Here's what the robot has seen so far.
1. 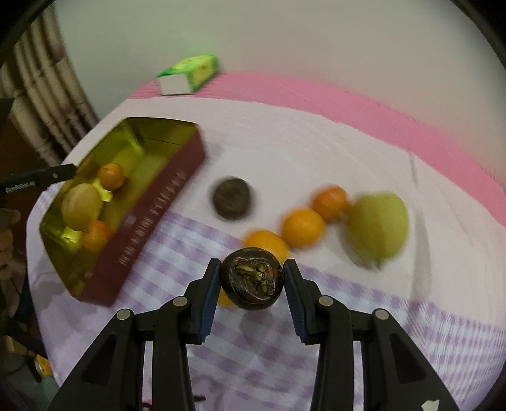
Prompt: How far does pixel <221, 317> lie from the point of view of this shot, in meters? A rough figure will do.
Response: 0.15

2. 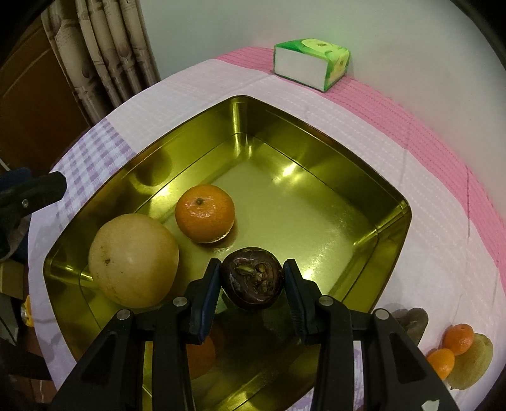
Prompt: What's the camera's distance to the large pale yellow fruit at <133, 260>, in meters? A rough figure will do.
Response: 0.09

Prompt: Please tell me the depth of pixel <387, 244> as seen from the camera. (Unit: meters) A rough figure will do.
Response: 0.11

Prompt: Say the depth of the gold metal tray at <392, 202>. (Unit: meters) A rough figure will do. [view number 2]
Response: 0.11

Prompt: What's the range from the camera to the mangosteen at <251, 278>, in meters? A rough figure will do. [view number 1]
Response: 0.11

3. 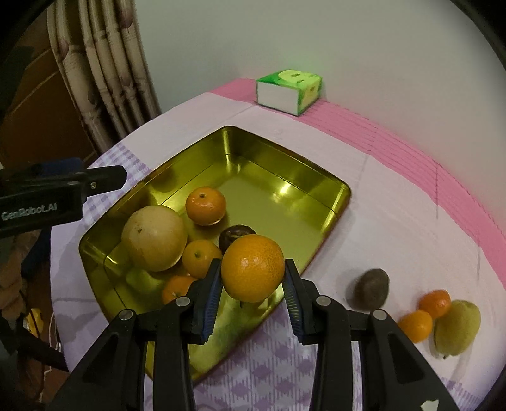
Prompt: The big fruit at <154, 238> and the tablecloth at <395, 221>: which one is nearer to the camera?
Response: big fruit

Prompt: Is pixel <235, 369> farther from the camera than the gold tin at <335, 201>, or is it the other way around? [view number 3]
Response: gold tin at <335, 201>

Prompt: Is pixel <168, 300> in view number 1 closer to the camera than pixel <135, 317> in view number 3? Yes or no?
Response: no

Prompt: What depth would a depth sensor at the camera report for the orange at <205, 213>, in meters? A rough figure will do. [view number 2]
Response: 0.12

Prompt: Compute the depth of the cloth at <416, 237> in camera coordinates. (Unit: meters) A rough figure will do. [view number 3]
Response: 0.19

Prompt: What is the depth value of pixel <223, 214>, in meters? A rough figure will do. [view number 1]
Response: 0.19

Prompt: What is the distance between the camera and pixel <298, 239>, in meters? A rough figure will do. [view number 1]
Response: 0.16

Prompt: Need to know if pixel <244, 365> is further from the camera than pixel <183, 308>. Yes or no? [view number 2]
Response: yes

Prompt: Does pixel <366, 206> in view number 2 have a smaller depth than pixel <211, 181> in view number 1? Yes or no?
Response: yes

